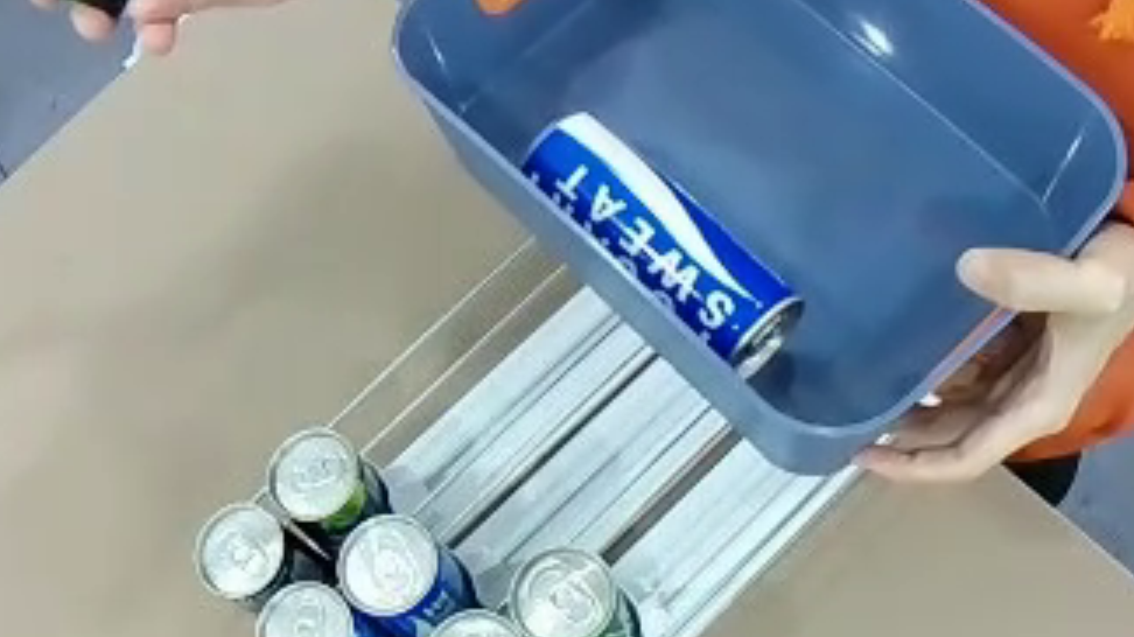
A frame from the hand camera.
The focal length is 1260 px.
> What's the minimum gripper opening that fits around the can seen at <677, 250>?
0.039 meters
> real length of the can seen at <677, 250>?
0.136 meters
> Depth to the can seen at <677, 250>, please.
0.513 meters
